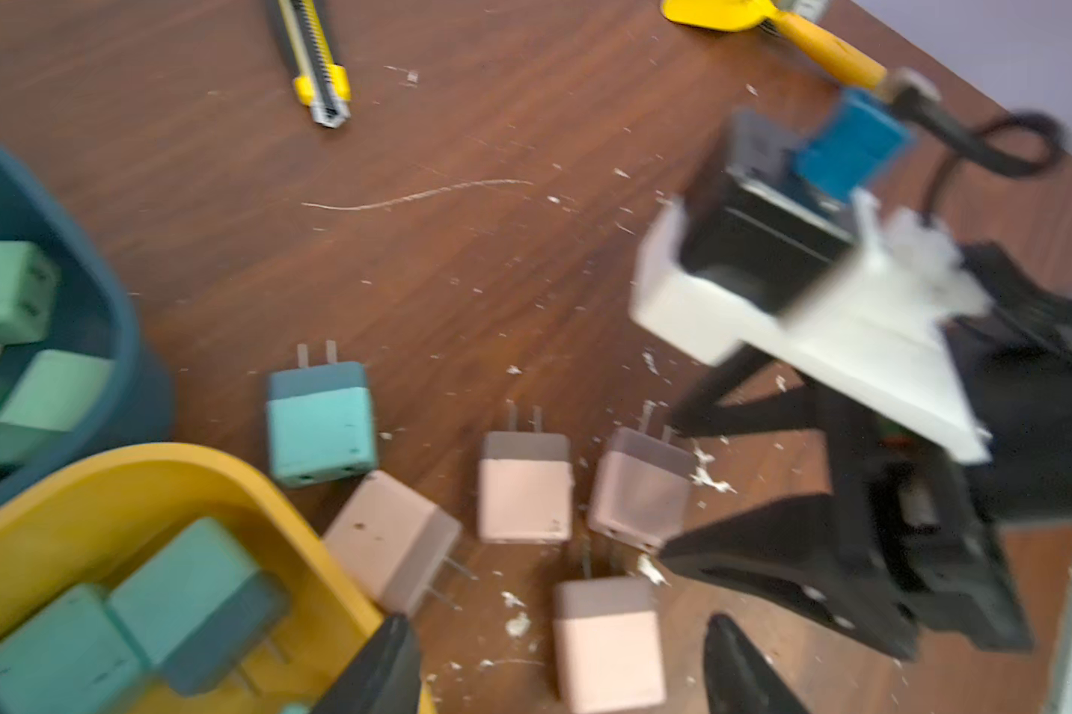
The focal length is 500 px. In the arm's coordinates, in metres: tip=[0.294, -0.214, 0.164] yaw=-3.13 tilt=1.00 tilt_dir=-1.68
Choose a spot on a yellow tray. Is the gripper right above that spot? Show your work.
Yellow tray: at (90, 521)
Going straight down, the gripper lands at: (491, 637)
Error right in the image ~ -0.144 m
Error up in the image ~ 0.032 m
Image right, in the arm's axes = (cos(yaw), sin(yaw)) = (cos(-3.13), sin(-3.13)) = (-1.000, -0.012)
Image up, in the arm's axes = (-sin(yaw), cos(yaw)) = (0.012, -1.000)
Move = error right * image right + error up * image up = -0.144 * (-1.000, -0.012) + 0.032 * (0.012, -1.000) = (0.144, -0.030) m
Goal = tip + move = (0.294, -0.214) + (0.144, -0.030) = (0.438, -0.244) m
Distance to move = sqrt(0.144**2 + (-0.030)**2) = 0.147 m
Lined up (within 0.02 m)? 0.147 >= 0.02, so no
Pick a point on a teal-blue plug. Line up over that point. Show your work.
Teal-blue plug: at (320, 400)
Going straight down, the gripper lands at: (491, 637)
Error right in the image ~ -0.083 m
Error up in the image ~ 0.084 m
Image right, in the arm's axes = (cos(yaw), sin(yaw)) = (cos(-3.13), sin(-3.13)) = (-1.000, -0.012)
Image up, in the arm's axes = (-sin(yaw), cos(yaw)) = (0.012, -1.000)
Move = error right * image right + error up * image up = -0.083 * (-1.000, -0.012) + 0.084 * (0.012, -1.000) = (0.084, -0.083) m
Goal = tip + move = (0.294, -0.214) + (0.084, -0.083) = (0.378, -0.297) m
Distance to move = sqrt(0.084**2 + (-0.083)**2) = 0.118 m
Lined up before moving (within 0.02 m)? 0.118 >= 0.02, so no
